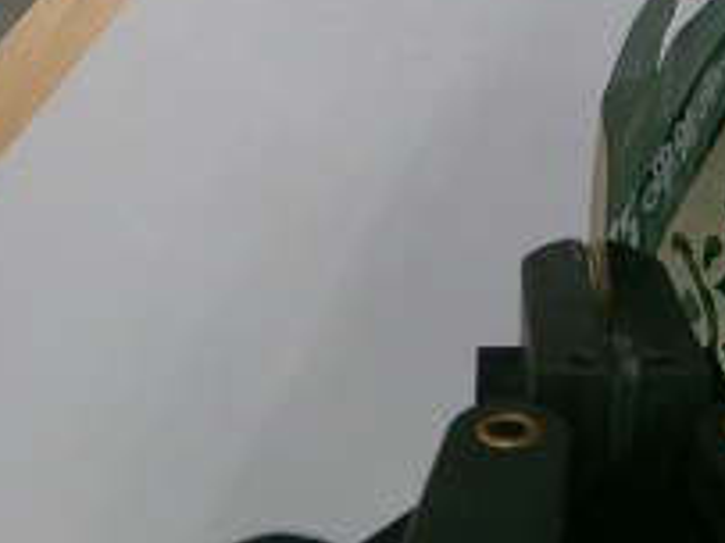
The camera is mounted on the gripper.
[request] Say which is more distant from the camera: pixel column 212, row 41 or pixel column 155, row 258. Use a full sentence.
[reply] In this photo, of pixel column 212, row 41 and pixel column 155, row 258, the more distant one is pixel column 212, row 41.
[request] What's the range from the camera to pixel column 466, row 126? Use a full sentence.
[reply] As far as I can tell, pixel column 466, row 126 is 12.2 in from the camera.
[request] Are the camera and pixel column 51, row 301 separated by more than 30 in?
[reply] Nope
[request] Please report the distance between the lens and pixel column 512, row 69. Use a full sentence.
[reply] Pixel column 512, row 69 lies at roughly 12.5 in from the camera.
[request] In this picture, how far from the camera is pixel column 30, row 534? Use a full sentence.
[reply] The distance between the lens and pixel column 30, row 534 is 11.6 in.
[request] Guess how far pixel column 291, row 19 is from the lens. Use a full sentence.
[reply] As far as I can tell, pixel column 291, row 19 is 14.7 in from the camera.
